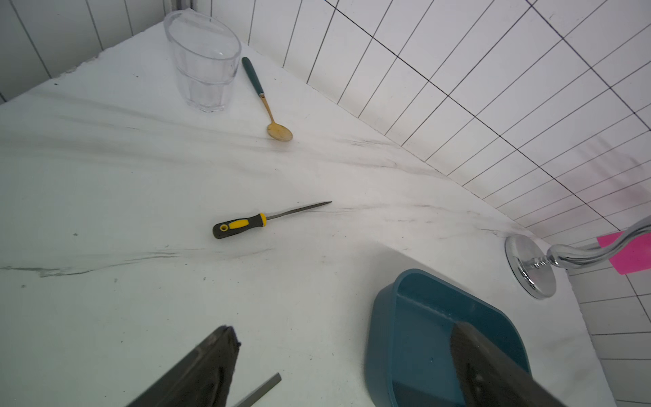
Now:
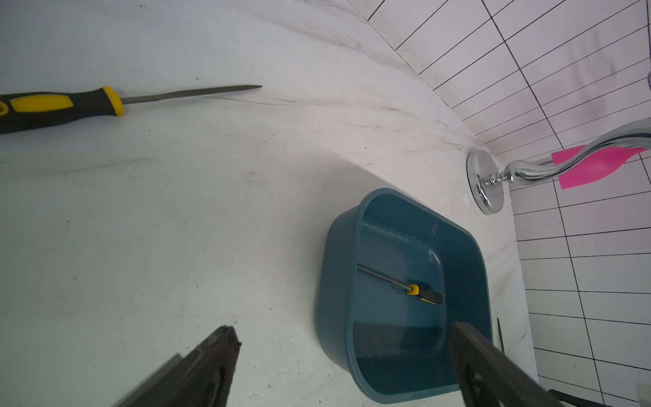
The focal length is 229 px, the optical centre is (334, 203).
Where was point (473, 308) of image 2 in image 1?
hidden
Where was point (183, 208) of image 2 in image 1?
[286, 278]
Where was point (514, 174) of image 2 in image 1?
[557, 258]
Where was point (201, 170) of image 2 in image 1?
[296, 254]
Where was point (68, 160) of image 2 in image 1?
[241, 250]
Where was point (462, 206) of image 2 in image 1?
[505, 288]
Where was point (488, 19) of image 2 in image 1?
[497, 137]
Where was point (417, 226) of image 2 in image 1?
[449, 302]
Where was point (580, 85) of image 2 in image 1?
[607, 175]
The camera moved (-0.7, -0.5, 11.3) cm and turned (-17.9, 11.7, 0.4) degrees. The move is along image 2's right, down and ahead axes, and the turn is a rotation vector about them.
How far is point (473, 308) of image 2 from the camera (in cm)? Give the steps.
Match in image 1: hidden, so can't triangulate
Estimated depth: about 31.5 cm
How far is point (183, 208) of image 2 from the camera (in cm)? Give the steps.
Match in image 1: (286, 278)
Lens distortion: small
With the camera's turn undone = (286, 278) rotated by (17.9, -11.7, -0.4) degrees = (238, 207)
Parallax in x = 238 - 183 = 55 px
Pixels from centre = 238 - 334 = -96 px
Depth = (focal length * move right - pixels from centre * move ahead) / parallax = (229 * (-0.7) - (-96) * 11.3) / 55 = (-160.3 - (-1084.8)) / 55 = 924.5 / 55 = 16.8 cm
